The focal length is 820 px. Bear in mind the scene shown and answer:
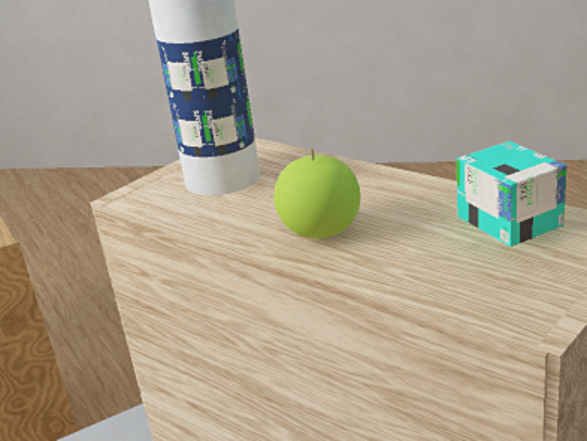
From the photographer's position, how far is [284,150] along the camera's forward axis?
0.896 meters

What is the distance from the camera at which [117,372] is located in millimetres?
2284

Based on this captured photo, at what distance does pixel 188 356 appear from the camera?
0.824 metres

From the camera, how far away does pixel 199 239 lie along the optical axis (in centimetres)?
73.1

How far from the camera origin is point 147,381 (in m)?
0.905

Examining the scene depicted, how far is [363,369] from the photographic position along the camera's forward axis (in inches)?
25.77

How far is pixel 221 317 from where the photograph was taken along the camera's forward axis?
756 millimetres

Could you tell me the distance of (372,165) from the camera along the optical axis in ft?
2.734

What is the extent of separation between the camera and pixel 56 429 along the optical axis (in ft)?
5.360
